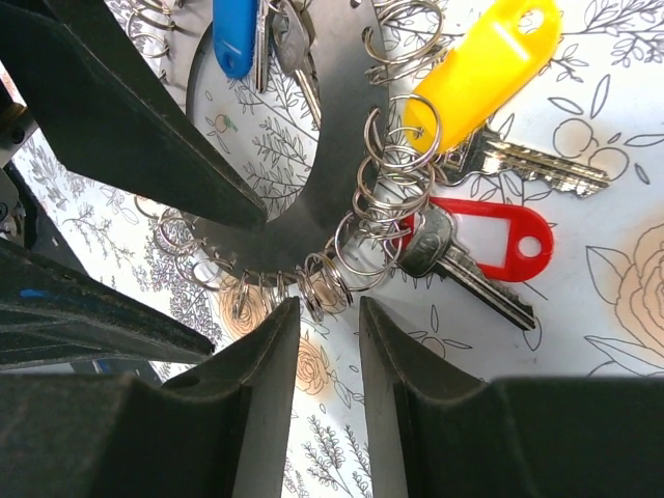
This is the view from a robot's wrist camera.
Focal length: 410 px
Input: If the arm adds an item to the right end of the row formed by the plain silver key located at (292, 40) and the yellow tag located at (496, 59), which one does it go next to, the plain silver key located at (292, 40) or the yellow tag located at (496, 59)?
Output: the yellow tag
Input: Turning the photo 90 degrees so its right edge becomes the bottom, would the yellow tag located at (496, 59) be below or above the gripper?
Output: below
